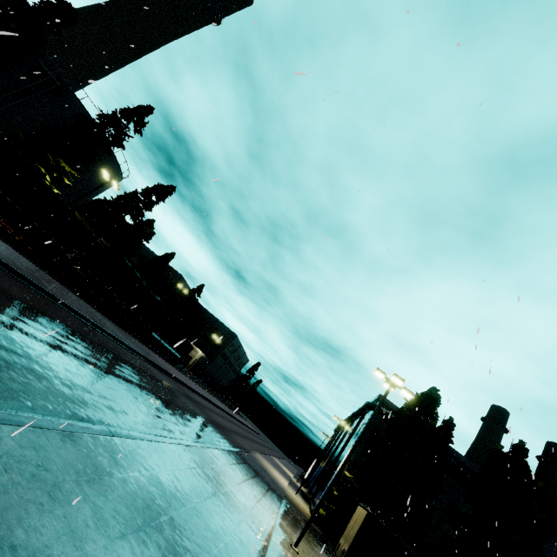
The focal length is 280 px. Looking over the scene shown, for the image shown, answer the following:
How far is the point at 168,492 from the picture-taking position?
746 cm

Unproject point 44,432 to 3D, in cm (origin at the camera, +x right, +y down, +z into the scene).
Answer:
(-454, 298, 541)

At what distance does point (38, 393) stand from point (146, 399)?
894 centimetres

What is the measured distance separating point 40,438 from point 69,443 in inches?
28.5

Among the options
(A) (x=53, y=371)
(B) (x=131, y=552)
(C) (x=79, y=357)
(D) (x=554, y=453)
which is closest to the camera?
(B) (x=131, y=552)

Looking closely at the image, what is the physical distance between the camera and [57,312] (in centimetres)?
1495

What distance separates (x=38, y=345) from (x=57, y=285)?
13.8 meters

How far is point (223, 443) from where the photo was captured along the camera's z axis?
23.1 metres

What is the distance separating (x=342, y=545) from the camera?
1308 centimetres

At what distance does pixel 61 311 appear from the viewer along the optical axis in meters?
16.0

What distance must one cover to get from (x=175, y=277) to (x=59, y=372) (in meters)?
65.7

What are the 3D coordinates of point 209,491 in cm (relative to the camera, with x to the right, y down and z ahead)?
(-249, 767, 1004)

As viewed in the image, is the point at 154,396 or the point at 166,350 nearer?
the point at 154,396

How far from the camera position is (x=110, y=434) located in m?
7.48

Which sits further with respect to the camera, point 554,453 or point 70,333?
point 554,453

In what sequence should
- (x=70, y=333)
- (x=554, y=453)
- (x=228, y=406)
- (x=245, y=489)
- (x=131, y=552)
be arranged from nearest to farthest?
(x=131, y=552)
(x=70, y=333)
(x=245, y=489)
(x=554, y=453)
(x=228, y=406)

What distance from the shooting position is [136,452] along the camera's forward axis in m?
7.86

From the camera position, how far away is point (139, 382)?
1700 cm

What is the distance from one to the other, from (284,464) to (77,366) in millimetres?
67394

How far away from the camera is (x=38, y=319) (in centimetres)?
1162

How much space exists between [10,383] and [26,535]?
424 cm

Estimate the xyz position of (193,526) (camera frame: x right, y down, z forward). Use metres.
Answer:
(-2.14, 6.25, 7.03)

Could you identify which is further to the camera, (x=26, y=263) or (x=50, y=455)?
(x=26, y=263)
